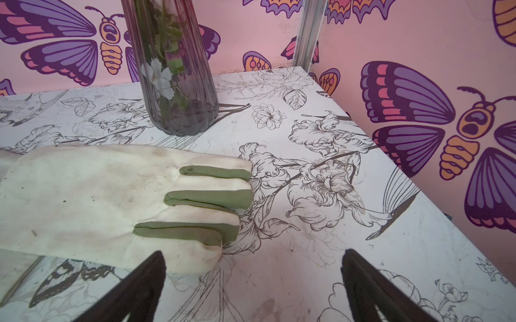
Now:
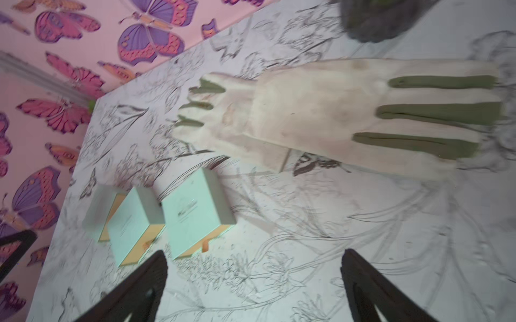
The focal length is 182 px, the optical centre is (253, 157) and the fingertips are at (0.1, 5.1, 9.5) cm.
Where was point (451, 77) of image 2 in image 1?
[223, 169]
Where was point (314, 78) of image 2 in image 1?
[107, 159]
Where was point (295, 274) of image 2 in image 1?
out of view
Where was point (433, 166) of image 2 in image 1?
[202, 255]
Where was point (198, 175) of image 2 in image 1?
out of view
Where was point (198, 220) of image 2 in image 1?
out of view
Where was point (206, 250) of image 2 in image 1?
out of view
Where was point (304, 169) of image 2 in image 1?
[54, 290]
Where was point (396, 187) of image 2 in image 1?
[174, 291]
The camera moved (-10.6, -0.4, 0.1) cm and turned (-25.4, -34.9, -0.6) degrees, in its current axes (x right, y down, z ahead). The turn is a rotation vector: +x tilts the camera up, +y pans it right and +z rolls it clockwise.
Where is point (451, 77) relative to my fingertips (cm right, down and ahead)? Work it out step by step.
Same point in image 1: (223, 169)
Lens distortion: small
With the camera's turn undone = (223, 169) rotated by (25.4, 34.9, 0.6) degrees = (345, 79)
Parallax in x = 345 − 451 = -106 px
Pixels from centre = 345 − 253 = 92 px
Depth = (focal length × move right − pixels from centre × move ahead) / parallax = (182 × (-10.6) − 92 × 0.1) / (-106) = (-1929.2 − 9.2) / (-106) = -1938.4 / (-106) = 18.3 cm
Right of the camera ≈ 20.1 cm
Down from the camera ≈ -7.5 cm
From the fingertips = (right, down, depth) − fingertips = (20.1, -7.5, 18.3) − (0.1, 5.1, 9.5) = (20.0, -12.6, 8.8) cm
Would the fingertips close on that exact spot? no
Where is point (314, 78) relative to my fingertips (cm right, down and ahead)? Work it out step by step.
Same point in image 1: (107, 159)
Lens distortion: small
With the camera's turn undone = (107, 159) rotated by (25.4, 34.9, 0.6) degrees = (237, 80)
Parallax in x = 237 − 314 = -77 px
Pixels from centre = 237 − 253 = -16 px
Depth = (focal length × move right − pixels from centre × move ahead) / parallax = (182 × (-10.6) − (-16) × 0.1) / (-77) = (-1929.2 − (-1.6)) / (-77) = -1927.6 / (-77) = 25.0 cm
Right of the camera ≈ 8.5 cm
Down from the camera ≈ -10.2 cm
From the fingertips = (right, down, depth) − fingertips = (8.5, -10.2, 25.0) − (0.1, 5.1, 9.5) = (8.4, -15.3, 15.5) cm
Would the fingertips close on that exact spot? no
